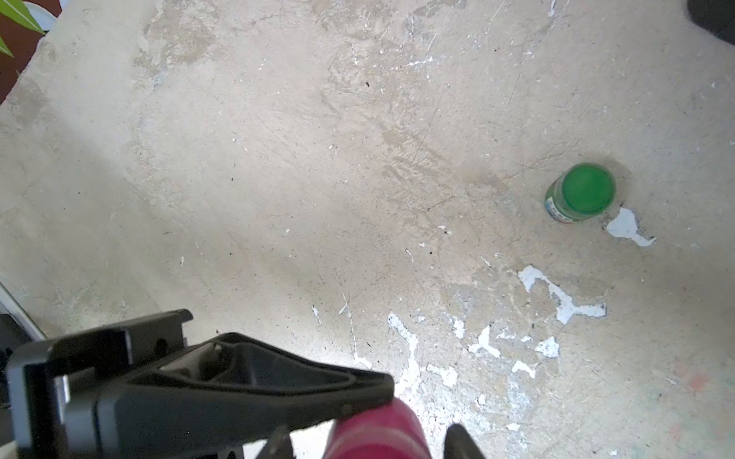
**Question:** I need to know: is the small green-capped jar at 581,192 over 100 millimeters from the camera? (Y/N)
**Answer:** Y

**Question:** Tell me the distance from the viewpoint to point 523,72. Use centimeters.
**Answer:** Maybe 27.8 centimeters.

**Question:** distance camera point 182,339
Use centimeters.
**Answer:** Roughly 13.5 centimeters.

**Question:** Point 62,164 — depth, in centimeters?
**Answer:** About 35.3 centimeters.

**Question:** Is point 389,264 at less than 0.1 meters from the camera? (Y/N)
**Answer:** N

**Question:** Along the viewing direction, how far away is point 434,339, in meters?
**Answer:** Approximately 0.259 meters.

